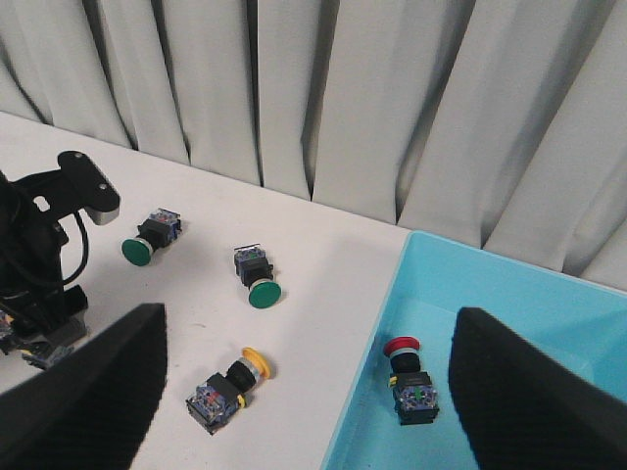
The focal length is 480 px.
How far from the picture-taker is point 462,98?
1.626ft

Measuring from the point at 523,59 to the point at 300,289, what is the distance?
34.2cm

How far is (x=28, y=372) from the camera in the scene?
1.547 ft

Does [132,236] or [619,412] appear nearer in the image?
[619,412]

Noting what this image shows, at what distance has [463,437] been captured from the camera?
461 millimetres

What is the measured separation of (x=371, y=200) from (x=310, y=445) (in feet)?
1.065

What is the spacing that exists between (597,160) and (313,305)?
0.337 meters

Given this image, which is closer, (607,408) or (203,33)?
(607,408)

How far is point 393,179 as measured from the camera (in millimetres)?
616

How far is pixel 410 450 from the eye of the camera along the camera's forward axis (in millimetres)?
448

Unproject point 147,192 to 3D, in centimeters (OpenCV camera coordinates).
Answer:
(-22.8, -4.4, 67.7)

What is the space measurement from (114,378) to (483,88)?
1.563 ft

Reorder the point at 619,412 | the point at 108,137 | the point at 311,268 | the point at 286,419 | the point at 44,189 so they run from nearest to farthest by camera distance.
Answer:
the point at 619,412
the point at 44,189
the point at 286,419
the point at 311,268
the point at 108,137

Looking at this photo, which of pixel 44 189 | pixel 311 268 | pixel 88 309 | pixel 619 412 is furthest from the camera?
pixel 311 268

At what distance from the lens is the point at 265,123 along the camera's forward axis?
2.037ft

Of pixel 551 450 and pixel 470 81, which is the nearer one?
pixel 551 450

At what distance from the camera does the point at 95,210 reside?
371 mm

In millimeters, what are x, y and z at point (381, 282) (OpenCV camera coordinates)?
(89, 73, 601)

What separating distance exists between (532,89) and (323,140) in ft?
0.783

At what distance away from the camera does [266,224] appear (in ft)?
2.164

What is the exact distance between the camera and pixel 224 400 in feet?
1.441

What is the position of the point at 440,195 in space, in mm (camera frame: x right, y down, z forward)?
(163, -36, 604)

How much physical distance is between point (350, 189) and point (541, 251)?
25.3 centimetres
